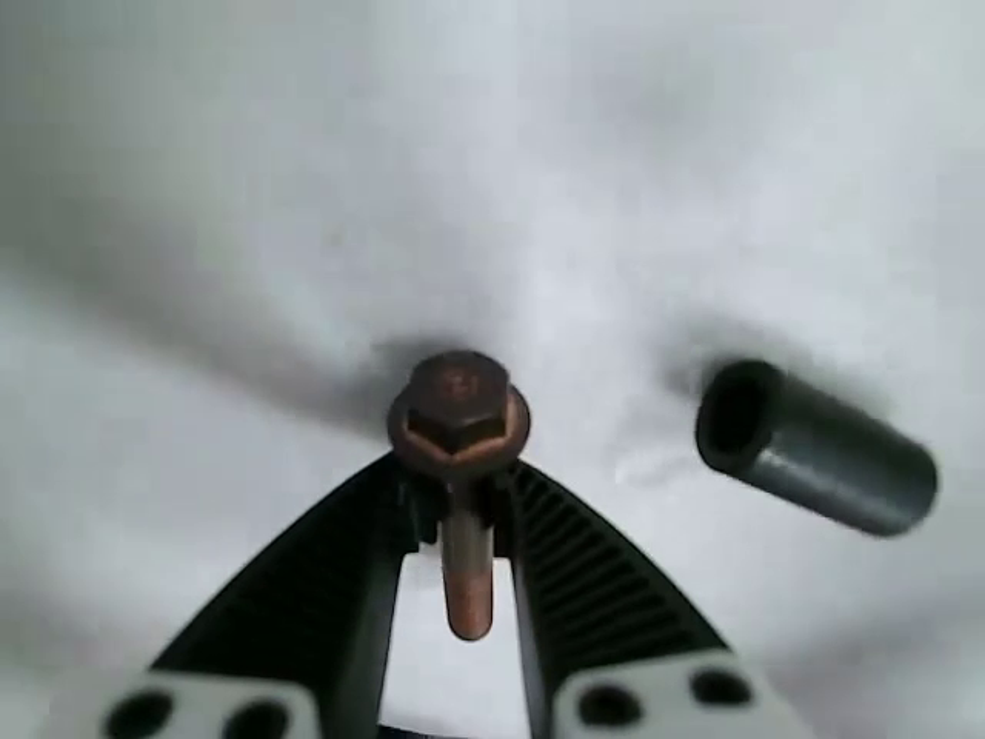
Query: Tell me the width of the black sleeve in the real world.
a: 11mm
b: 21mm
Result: b
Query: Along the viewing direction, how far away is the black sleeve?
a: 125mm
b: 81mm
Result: a
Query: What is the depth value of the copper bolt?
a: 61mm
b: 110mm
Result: b
